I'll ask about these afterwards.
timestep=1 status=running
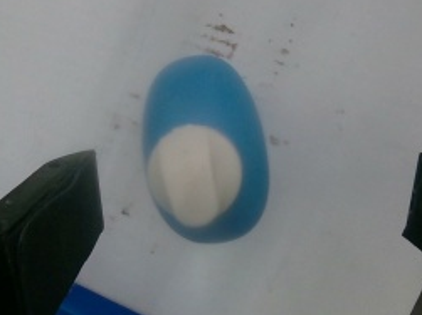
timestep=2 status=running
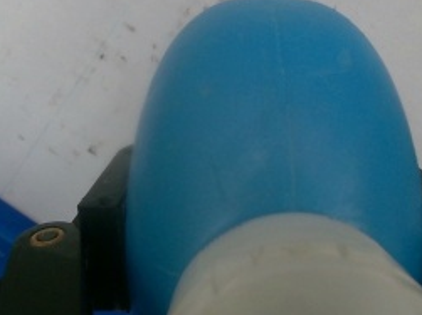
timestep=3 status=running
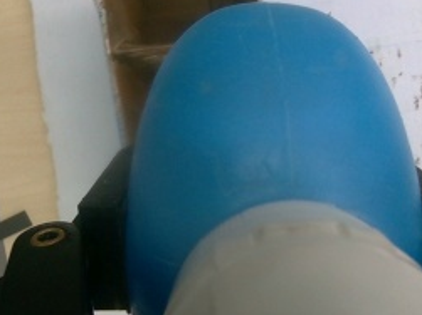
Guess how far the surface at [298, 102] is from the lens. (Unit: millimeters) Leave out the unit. 72
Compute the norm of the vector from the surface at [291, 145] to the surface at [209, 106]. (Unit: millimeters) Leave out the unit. 18
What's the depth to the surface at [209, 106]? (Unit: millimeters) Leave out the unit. 74
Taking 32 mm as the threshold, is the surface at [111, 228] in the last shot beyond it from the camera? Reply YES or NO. YES.
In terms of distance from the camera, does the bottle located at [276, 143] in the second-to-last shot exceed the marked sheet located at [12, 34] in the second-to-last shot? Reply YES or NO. NO.
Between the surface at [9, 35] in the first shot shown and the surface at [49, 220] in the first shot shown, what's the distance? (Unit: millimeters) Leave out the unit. 320
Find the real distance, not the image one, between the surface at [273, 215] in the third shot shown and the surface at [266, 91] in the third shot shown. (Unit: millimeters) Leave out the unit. 25
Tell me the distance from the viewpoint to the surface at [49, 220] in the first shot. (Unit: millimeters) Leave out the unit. 73
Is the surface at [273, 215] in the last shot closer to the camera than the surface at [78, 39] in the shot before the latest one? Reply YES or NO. YES.
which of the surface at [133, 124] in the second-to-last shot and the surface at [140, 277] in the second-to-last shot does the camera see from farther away surface at [133, 124] in the second-to-last shot
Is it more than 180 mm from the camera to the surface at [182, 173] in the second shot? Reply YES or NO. NO.
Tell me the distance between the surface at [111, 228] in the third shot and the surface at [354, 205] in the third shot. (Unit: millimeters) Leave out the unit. 49
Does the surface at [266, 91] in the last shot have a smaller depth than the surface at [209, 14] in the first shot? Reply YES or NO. YES.
